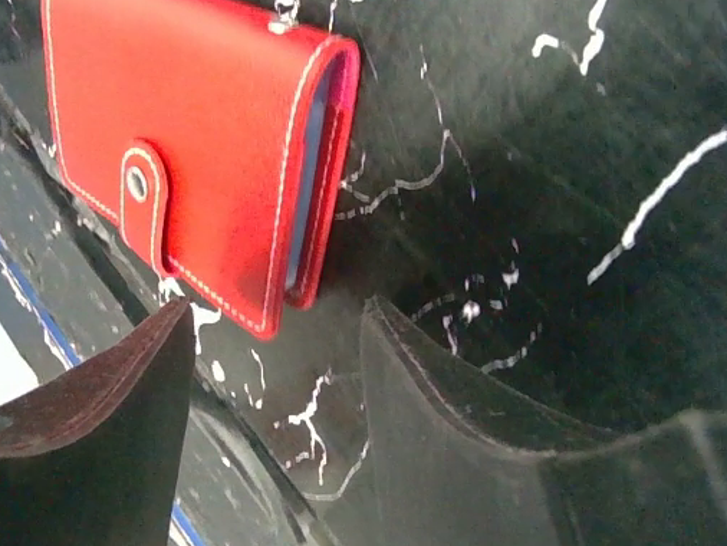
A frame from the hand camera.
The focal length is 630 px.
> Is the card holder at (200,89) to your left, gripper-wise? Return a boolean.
True
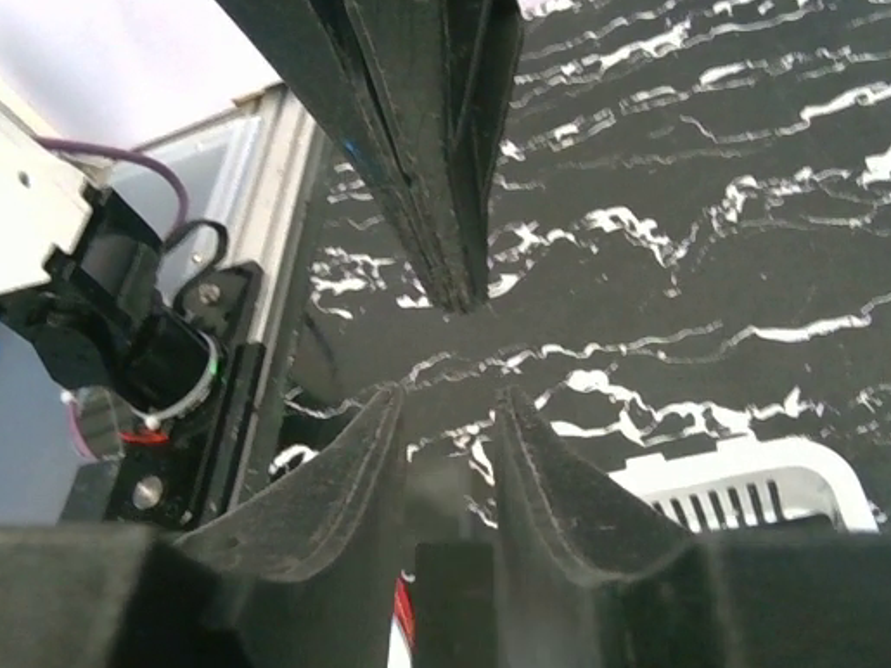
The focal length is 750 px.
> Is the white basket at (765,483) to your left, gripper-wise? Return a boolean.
False
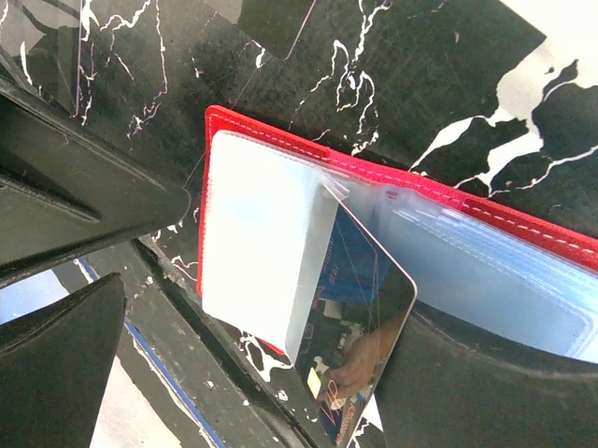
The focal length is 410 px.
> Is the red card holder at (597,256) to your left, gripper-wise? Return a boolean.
False
